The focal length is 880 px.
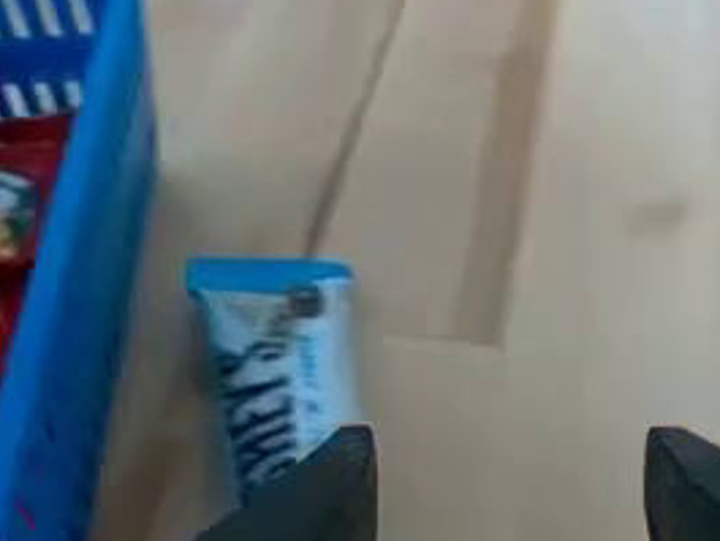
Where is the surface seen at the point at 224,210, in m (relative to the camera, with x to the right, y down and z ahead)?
(-0.031, -0.014, 0.209)

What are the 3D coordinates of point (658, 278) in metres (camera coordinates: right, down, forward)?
(0.065, 0.002, 0.185)

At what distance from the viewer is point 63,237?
128 millimetres

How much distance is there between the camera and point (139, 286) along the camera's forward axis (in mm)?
196

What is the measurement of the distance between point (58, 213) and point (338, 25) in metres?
0.14

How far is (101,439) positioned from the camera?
0.548 ft

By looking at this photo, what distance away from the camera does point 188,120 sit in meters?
0.23

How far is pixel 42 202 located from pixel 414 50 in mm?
109

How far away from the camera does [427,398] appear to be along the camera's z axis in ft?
0.56

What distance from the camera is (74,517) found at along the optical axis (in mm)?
146

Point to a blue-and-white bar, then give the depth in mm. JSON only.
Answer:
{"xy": [283, 400], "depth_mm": 157}

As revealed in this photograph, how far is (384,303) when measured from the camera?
18.8 centimetres

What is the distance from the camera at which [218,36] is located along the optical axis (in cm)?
25.1

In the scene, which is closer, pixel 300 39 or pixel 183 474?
pixel 183 474

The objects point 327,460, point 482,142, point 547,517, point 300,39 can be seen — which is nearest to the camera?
point 327,460

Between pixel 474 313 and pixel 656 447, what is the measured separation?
0.09 meters

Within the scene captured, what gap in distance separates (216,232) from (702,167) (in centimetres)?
11.6

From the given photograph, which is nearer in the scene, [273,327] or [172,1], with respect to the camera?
[273,327]
